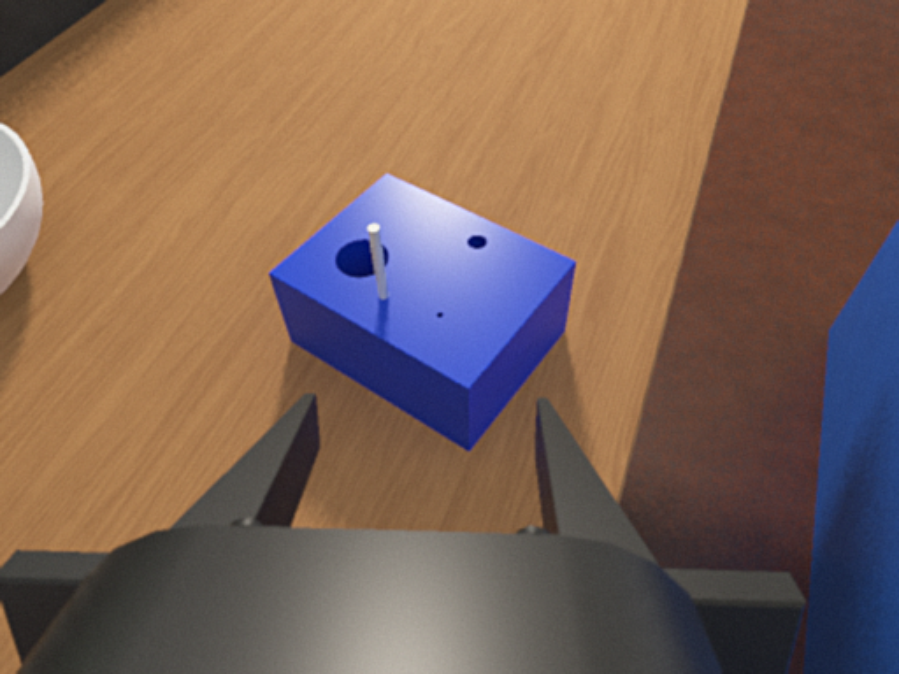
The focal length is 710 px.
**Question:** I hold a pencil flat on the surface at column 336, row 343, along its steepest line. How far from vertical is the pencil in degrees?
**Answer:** 0

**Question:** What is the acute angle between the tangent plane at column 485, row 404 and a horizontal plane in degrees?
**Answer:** 90

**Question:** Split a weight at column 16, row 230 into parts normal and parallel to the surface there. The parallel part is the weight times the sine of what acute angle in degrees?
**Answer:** 83

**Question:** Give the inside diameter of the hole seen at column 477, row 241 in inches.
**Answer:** 0.5

